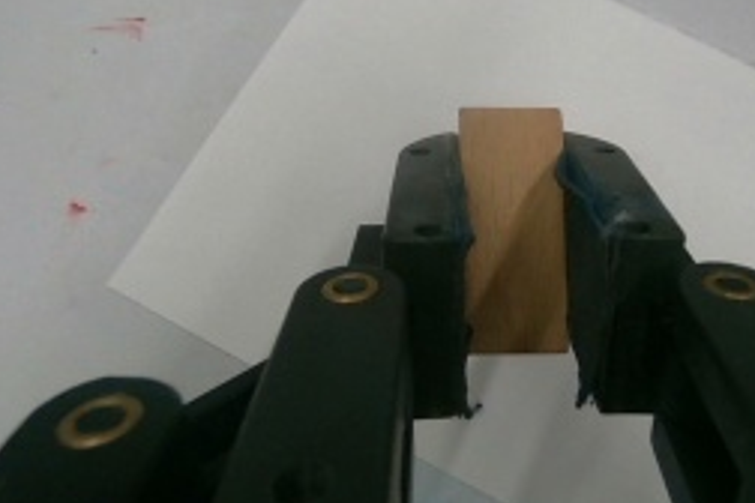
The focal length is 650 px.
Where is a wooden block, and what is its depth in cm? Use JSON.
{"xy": [510, 136], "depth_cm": 10.4}
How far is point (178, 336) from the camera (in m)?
0.128
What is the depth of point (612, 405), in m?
0.088
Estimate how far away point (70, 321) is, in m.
0.128
